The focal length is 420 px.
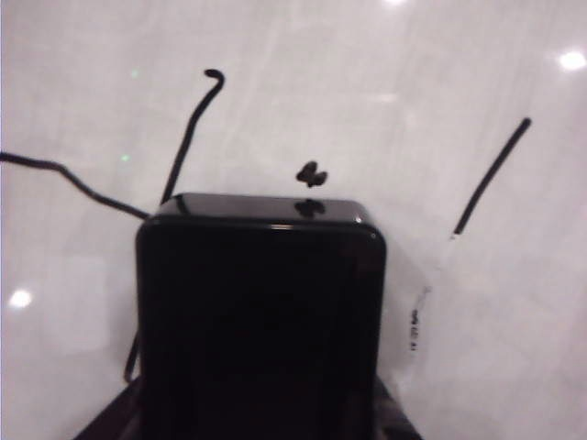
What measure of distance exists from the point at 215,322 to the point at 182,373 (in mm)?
14

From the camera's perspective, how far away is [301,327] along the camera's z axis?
9.8 cm

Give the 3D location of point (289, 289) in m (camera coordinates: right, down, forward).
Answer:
(-0.002, 0.016, 0.096)

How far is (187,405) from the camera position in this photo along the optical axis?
99 millimetres

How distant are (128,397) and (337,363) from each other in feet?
0.152

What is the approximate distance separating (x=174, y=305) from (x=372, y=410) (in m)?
0.049

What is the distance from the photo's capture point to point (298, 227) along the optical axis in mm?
94

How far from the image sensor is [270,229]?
93 millimetres

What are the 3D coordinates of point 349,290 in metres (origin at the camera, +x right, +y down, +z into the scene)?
(0.012, 0.017, 0.097)

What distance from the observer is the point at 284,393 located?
10.2cm

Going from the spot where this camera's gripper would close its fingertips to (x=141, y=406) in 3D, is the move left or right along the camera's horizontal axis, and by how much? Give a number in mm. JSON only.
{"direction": "left", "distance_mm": 25}

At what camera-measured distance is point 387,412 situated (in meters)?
0.087

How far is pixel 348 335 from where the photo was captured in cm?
9.9

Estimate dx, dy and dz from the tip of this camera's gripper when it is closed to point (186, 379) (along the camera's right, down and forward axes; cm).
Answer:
(-1.7, 0.0, 0.2)

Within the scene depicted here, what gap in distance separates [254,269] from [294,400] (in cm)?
3.5

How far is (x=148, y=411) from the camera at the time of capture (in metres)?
0.095

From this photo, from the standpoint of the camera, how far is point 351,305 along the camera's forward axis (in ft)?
0.320

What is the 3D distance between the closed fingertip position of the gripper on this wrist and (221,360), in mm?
10

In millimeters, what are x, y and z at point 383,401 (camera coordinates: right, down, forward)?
(18, 40, 91)

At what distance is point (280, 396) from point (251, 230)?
0.139 ft

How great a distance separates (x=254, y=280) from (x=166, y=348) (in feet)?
0.082
